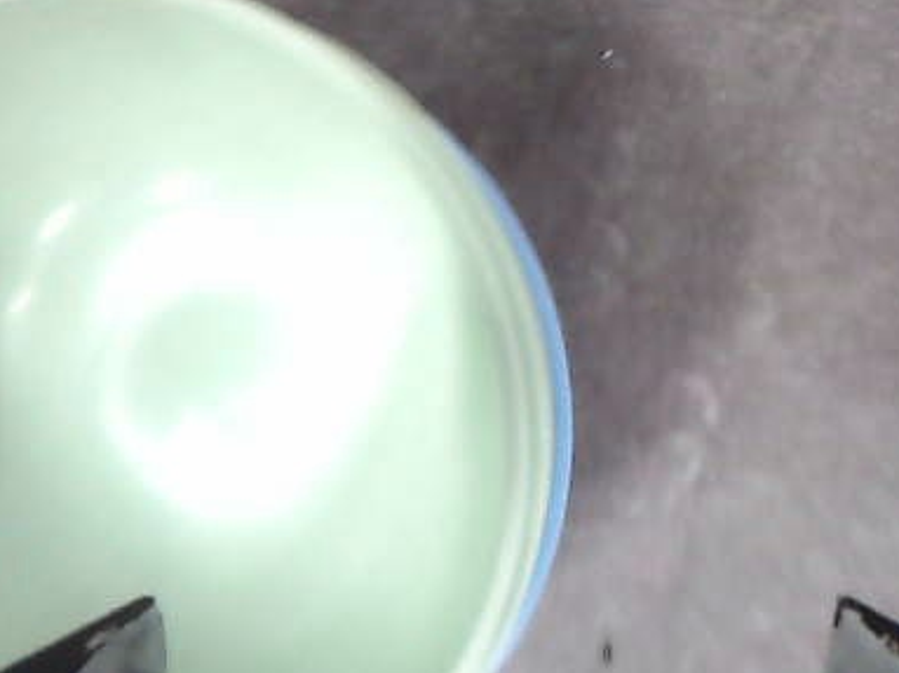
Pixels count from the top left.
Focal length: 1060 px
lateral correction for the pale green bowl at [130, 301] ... Left.
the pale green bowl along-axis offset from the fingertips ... 10.4 cm.
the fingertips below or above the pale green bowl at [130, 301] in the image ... Below.
